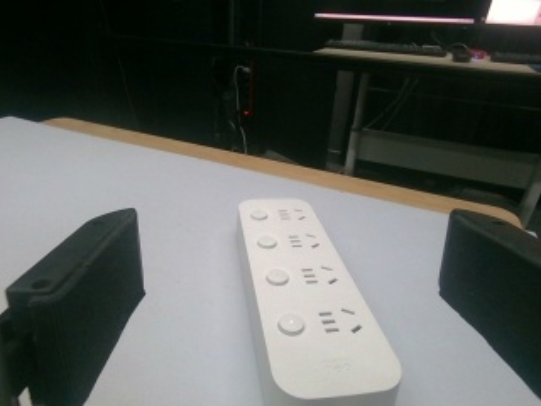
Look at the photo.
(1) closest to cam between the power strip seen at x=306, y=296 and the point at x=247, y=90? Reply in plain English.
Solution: The power strip seen at x=306, y=296.
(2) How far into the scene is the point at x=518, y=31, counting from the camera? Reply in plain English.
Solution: It's roughly 59.4 inches from the lens.
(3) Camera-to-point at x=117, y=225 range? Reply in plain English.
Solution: That's 3.2 inches.
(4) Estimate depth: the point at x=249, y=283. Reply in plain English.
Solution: Roughly 10.1 inches from the viewpoint.
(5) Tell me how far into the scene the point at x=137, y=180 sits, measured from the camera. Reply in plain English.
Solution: It's roughly 17.4 inches from the lens.
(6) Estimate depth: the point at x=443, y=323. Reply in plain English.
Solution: Roughly 10.4 inches from the viewpoint.
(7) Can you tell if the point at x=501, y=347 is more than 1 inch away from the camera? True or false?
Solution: true
